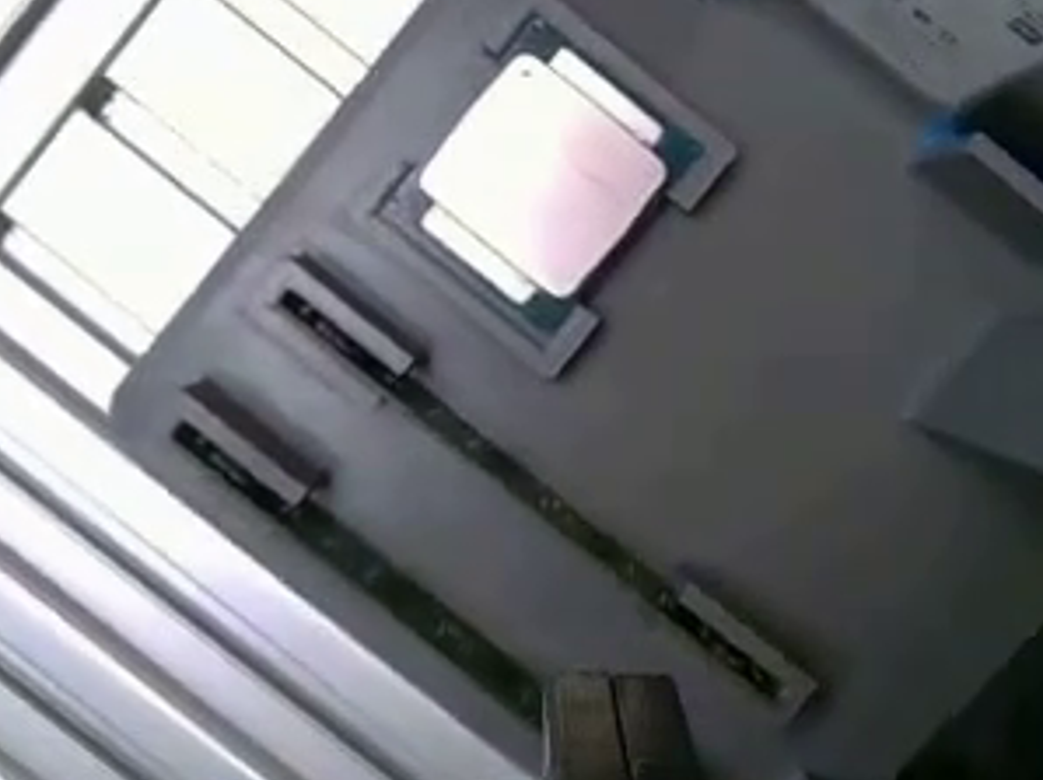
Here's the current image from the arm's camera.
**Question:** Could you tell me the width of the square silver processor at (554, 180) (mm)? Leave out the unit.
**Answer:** 42

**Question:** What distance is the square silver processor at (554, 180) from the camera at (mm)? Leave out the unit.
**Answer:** 295

